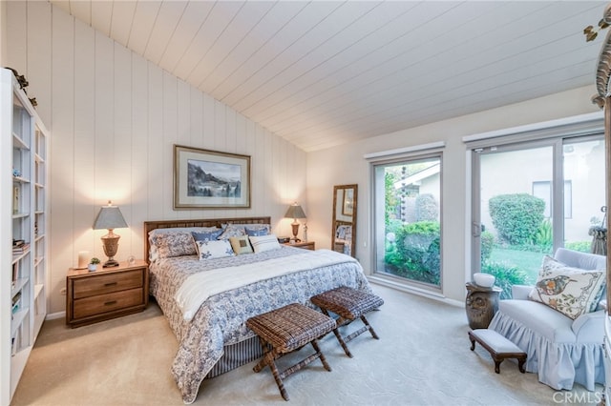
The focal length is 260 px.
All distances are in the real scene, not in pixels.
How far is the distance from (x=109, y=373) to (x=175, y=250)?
1.55 metres

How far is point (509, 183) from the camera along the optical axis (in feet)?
10.5

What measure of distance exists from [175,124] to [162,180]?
860mm

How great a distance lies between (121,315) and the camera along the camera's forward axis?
10.2ft

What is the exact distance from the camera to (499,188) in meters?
3.26

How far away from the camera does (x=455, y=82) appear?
2.86m

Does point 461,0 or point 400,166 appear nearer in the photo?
point 461,0

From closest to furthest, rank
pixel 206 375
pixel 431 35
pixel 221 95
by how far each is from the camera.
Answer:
pixel 206 375 → pixel 431 35 → pixel 221 95

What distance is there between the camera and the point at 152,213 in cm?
377

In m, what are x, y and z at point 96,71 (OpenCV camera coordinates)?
(-2.62, -1.66, 3.32)

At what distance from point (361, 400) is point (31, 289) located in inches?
110

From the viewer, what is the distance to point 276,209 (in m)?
5.16

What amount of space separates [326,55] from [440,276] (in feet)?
10.7

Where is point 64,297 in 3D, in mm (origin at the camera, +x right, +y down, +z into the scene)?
(-2877, 1134, 3158)

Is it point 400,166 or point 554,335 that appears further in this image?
point 400,166

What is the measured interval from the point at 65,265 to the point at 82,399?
1971 millimetres

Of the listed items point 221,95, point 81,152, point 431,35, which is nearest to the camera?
point 431,35

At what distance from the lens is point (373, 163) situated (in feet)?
14.7

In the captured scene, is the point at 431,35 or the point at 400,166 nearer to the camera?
the point at 431,35

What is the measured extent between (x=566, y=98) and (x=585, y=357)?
2393 mm

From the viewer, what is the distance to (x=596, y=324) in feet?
6.39

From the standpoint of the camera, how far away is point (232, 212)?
4.58 metres

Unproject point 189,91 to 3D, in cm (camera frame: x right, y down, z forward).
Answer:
(-178, -171, 406)
